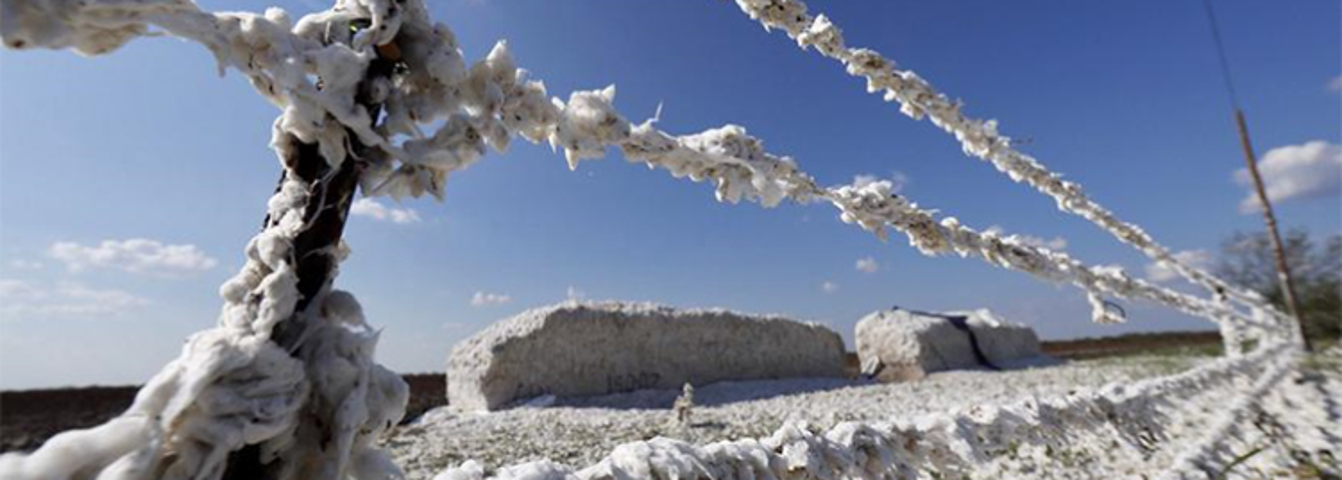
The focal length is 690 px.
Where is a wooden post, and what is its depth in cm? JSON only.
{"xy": [1271, 230], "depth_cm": 394.4}
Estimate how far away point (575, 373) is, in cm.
465.6
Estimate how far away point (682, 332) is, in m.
5.266
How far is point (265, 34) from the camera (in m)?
0.843
